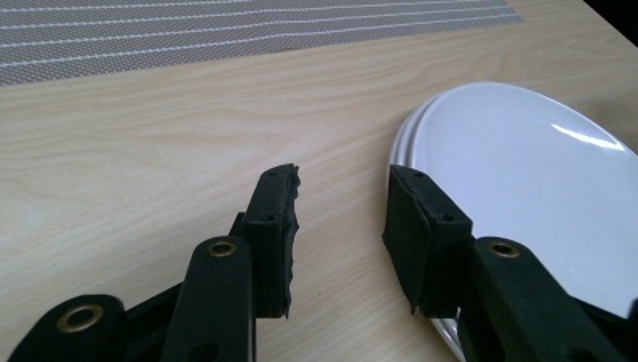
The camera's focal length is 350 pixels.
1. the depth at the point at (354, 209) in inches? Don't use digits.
Seven inches.
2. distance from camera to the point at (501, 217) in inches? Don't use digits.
Eight inches.
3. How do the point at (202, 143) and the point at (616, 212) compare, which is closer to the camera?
The point at (202, 143).
